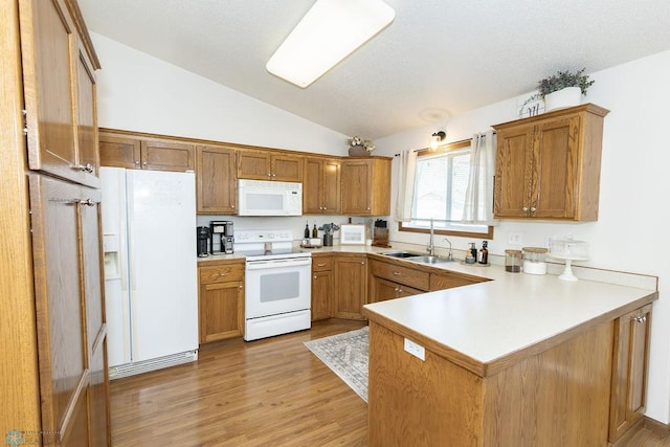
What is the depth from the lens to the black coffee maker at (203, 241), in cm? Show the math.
Edge pixels: (202, 226), (202, 257)
Real span parallel to the image plane ≈ 32.7 cm
Span in pixels = 257 - 226 = 31 px
Focal length ≈ 310 px
Depth = focal length · real span / span in pixels = 310 · 32.7 / 31 = 327.0 cm
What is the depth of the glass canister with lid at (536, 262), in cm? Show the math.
Edge pixels: (535, 247), (535, 275)
Real span parallel to the image plane ≈ 22.7 cm
Span in pixels = 275 - 247 = 28 px
Depth = focal length · real span / span in pixels = 310 · 22.7 / 28 = 251.3 cm
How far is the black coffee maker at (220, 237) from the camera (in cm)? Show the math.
Edge pixels: (220, 220), (220, 252)
Real span parallel to the image plane ≈ 36.1 cm
Span in pixels = 252 - 220 = 32 px
Depth = focal length · real span / span in pixels = 310 · 36.1 / 32 = 349.7 cm
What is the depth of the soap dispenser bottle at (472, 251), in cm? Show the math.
Edge pixels: (472, 242), (470, 263)
Real span parallel to the image plane ≈ 21.5 cm
Span in pixels = √((472 - 470)² + (263 - 242)²) = 21 px
Depth = focal length · real span / span in pixels = 310 · 21.5 / 21 = 317.4 cm
